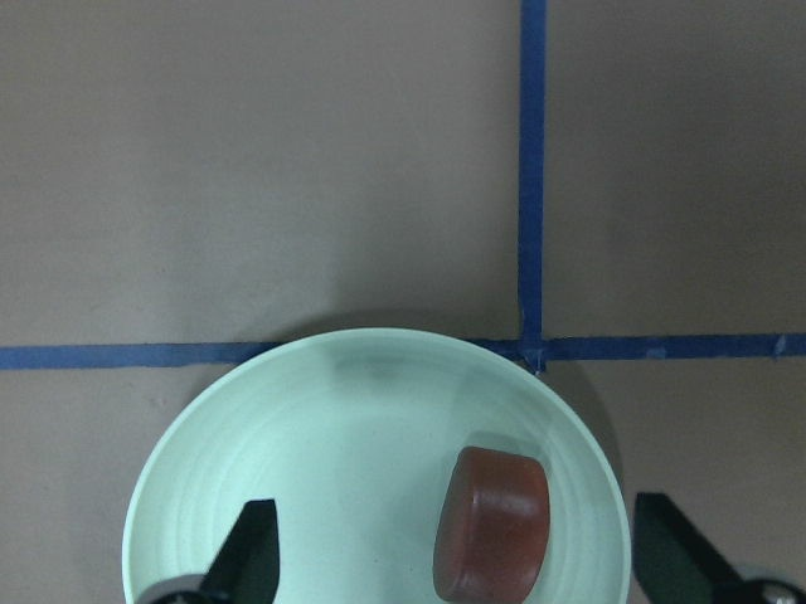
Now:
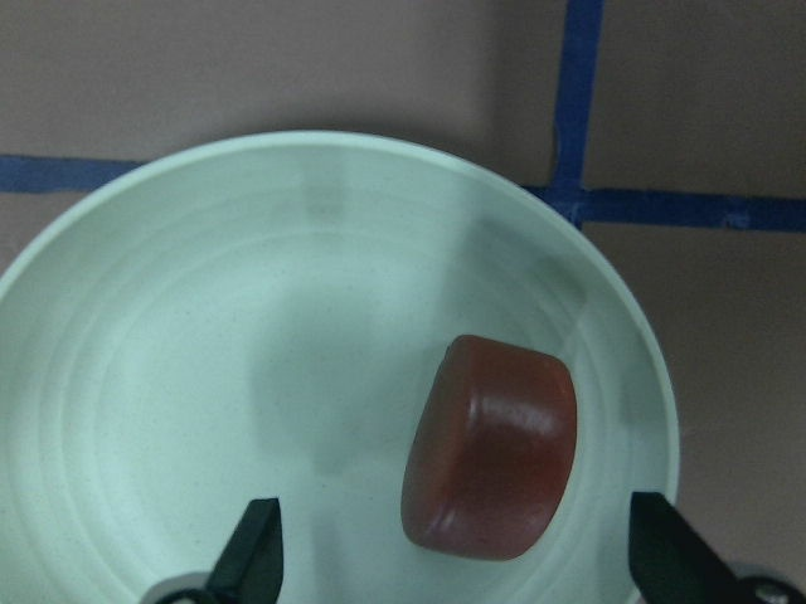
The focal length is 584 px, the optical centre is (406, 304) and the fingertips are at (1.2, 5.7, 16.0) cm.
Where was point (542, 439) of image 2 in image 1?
[524, 520]
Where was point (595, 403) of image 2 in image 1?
[568, 489]
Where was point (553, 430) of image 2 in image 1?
[532, 513]
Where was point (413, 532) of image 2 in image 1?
[441, 591]
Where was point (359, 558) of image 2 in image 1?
out of view
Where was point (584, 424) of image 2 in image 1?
[562, 505]
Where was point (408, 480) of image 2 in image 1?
[436, 553]
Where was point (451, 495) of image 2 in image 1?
[465, 562]
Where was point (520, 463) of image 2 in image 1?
[511, 537]
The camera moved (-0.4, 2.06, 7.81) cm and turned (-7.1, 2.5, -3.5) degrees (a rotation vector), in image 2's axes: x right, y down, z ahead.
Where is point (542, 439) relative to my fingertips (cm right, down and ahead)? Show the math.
Same point in image 1: (524, 520)
Lens distortion: small
Without the rotation = (524, 520) rotated by (7.1, -2.5, 3.5) degrees = (483, 445)
Parallax in x = 483 − 542 = -59 px
Pixels from centre = 483 − 406 = 77 px
Depth = (focal length × move right − pixels from centre × move ahead) / parallax = (584 × (-0.4) − 77 × 7.81) / (-59) = (-233.6 − 601.37) / (-59) = -834.97 / (-59) = 14.2 cm
Right of the camera = (x − centre x) × depth / focal length = (542 − 406) × 14.2 / 584 = 3.3 cm
Down from the camera = (y − centre y) × depth / focal length = (439 − 304) × 14.2 / 584 = 3.3 cm
Offset = (right, down, depth) − fingertips = (3.3, 3.3, 14.2) − (1.2, 5.7, 16.0) = (2.1, -2.4, -1.8) cm
Is that point where the fingertips would close? no
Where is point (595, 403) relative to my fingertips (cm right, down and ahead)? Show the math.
Same point in image 1: (568, 489)
Lens distortion: small
Without the rotation = (568, 489) rotated by (7.1, -2.5, 3.5) degrees = (527, 419)
Parallax in x = 527 − 595 = -68 px
Pixels from centre = 527 − 406 = 121 px
Depth = (focal length × move right − pixels from centre × move ahead) / parallax = (584 × (-0.4) − 121 × 7.81) / (-68) = (-233.6 − 945.01) / (-68) = -1178.61 / (-68) = 17.3 cm
Right of the camera = (x − centre x) × depth / focal length = (595 − 406) × 17.3 / 584 = 5.6 cm
Down from the camera = (y − centre y) × depth / focal length = (403 − 304) × 17.3 / 584 = 2.9 cm
Offset = (right, down, depth) − fingertips = (5.6, 2.9, 17.3) − (1.2, 5.7, 16.0) = (4.4, -2.8, 1.3) cm
Is that point where the fingertips would close? no
